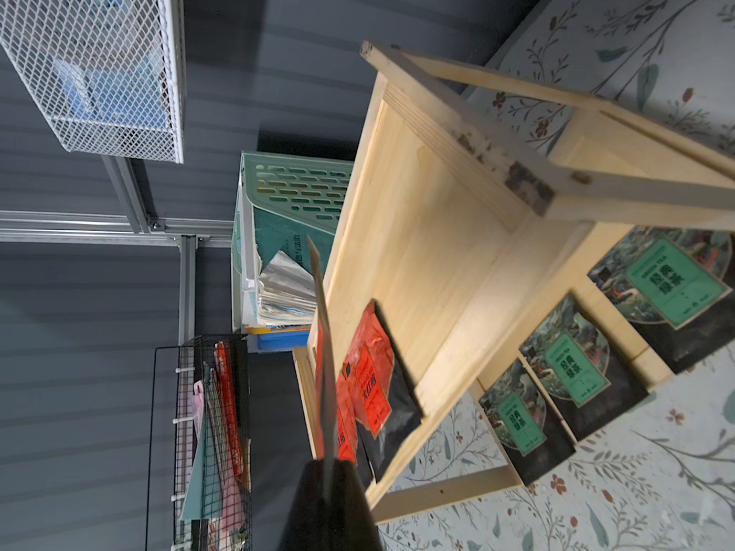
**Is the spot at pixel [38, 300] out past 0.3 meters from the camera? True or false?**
True

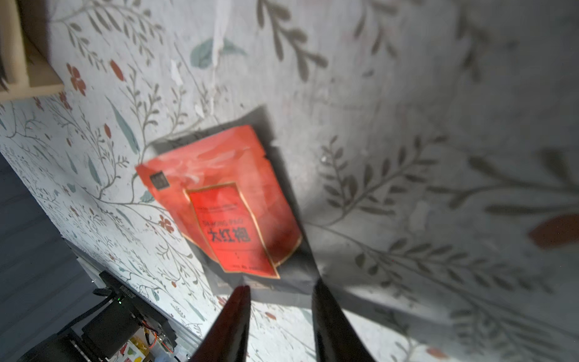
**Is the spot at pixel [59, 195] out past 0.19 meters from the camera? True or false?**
True

